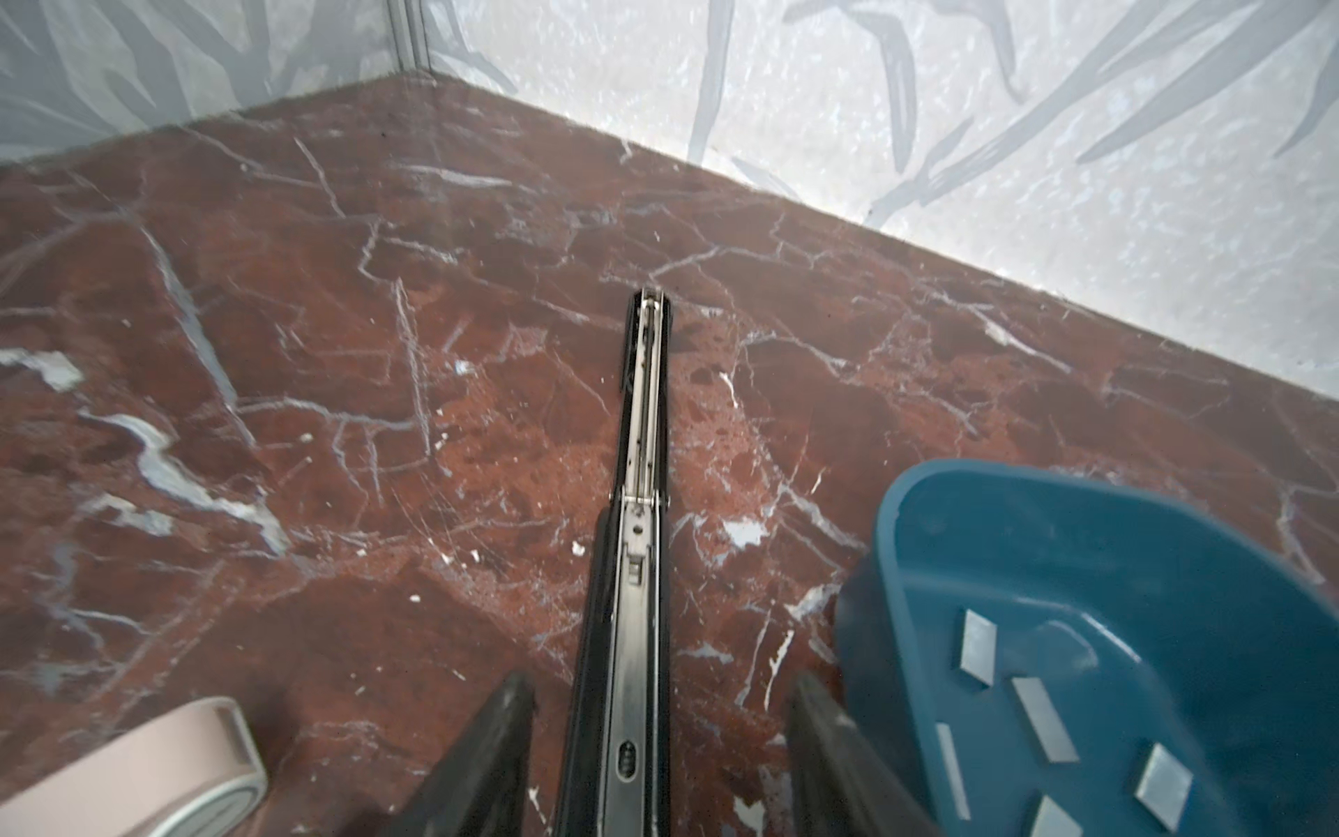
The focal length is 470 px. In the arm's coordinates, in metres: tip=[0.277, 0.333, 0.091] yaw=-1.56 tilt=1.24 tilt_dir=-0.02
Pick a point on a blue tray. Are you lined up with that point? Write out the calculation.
Blue tray: at (1178, 643)
Where the gripper would land, going straight down: (627, 757)
Error right in the image ≈ 0.223 m
Error up in the image ≈ 0.041 m
Image right, in the arm's axes = (cos(yaw), sin(yaw)) = (cos(-1.56), sin(-1.56)) = (0.011, -1.000)
Image up, in the arm's axes = (-sin(yaw), cos(yaw)) = (1.000, 0.011)
Move = error right · image right + error up · image up = 0.223 · (0.011, -1.000) + 0.041 · (1.000, 0.011) = (0.043, -0.223) m
Goal = tip + move = (0.277, 0.333) + (0.043, -0.223) = (0.320, 0.110) m
Length of the move = √(0.043² + (-0.223)²) = 0.227 m
Lined up (within 0.02 m)? 0.227 ≥ 0.02, so no
